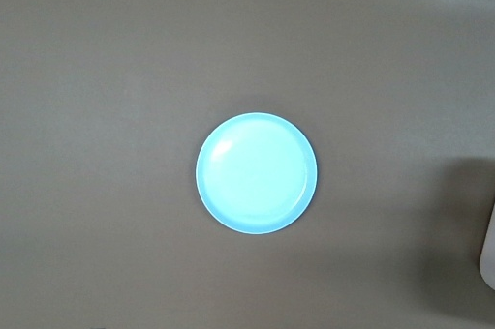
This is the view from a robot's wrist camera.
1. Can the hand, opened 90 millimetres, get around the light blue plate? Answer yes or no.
no
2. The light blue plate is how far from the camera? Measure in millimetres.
around 589 millimetres
